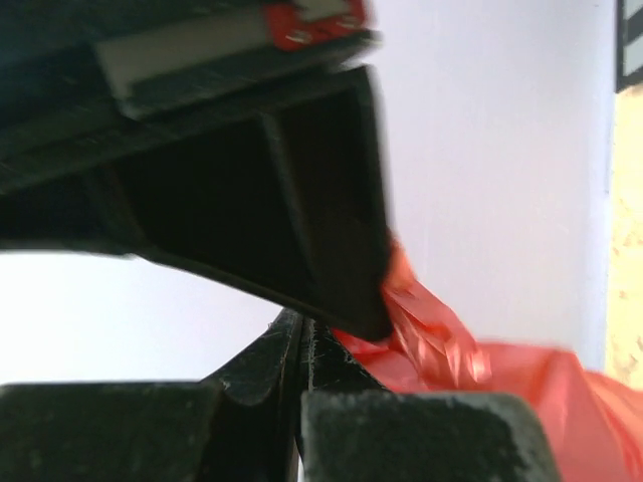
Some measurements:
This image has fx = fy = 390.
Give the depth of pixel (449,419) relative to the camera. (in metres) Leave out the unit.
0.033

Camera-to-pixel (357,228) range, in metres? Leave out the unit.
0.107

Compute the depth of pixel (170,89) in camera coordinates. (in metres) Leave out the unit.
0.067

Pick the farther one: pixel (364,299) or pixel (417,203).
pixel (417,203)

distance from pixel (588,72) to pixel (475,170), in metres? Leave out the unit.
0.216

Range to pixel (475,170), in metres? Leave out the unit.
0.570

